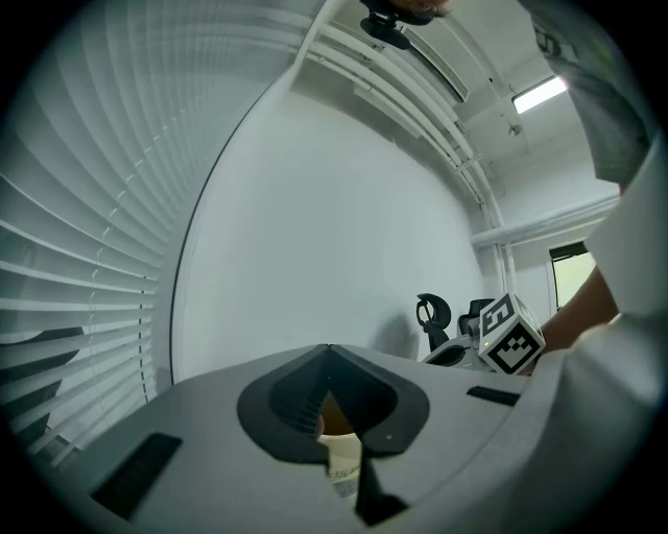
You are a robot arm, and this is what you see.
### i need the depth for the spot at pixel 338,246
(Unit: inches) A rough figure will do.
It's roughly 31 in from the lens.

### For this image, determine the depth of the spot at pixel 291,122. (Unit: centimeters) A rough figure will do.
79 cm or so.

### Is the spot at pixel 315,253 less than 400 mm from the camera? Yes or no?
No

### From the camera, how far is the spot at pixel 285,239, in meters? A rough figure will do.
Somewhere near 0.65 m.

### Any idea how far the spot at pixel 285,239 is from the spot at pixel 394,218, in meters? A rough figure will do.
roughly 0.80 m

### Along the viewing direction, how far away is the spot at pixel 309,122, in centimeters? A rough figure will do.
Approximately 87 cm.

